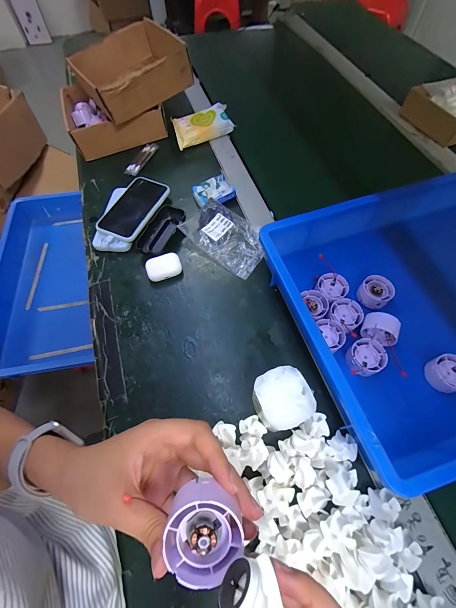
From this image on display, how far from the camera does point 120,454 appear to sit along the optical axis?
206 millimetres

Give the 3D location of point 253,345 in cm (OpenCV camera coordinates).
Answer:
(3.8, 6.2, 41.9)

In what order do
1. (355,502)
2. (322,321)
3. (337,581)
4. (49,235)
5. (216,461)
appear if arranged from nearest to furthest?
(216,461) < (337,581) < (355,502) < (322,321) < (49,235)

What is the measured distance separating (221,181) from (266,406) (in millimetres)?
449

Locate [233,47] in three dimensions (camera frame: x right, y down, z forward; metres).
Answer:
(0.019, -0.921, 1.000)

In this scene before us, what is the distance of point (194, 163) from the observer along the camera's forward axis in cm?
61.6

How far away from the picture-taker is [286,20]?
1.056 m

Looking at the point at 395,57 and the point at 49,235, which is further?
the point at 395,57

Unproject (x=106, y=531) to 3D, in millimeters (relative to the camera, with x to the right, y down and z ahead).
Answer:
(-173, 324, 396)

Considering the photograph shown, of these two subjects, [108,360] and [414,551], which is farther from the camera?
[108,360]

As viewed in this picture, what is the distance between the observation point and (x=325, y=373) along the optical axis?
0.390m

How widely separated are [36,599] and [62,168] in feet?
5.041

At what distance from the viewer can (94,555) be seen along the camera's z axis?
0.372 meters

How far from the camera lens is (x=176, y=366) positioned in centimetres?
41.0

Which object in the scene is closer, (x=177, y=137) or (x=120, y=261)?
(x=120, y=261)

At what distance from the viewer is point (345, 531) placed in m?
0.276

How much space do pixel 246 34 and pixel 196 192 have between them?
3.070 ft

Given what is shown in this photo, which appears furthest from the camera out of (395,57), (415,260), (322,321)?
(395,57)

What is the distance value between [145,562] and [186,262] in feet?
1.322

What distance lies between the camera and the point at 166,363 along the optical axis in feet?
1.356

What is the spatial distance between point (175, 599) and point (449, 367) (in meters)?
0.425

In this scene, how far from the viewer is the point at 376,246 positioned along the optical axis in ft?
1.635

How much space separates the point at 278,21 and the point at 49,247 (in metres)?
1.195
